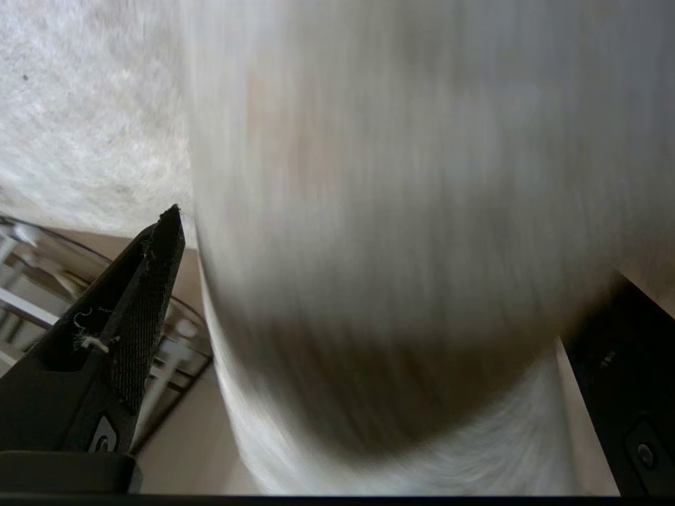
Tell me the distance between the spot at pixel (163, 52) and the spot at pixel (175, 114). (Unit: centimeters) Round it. 6
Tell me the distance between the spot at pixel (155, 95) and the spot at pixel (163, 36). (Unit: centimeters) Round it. 6
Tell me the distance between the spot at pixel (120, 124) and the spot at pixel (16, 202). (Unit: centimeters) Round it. 59
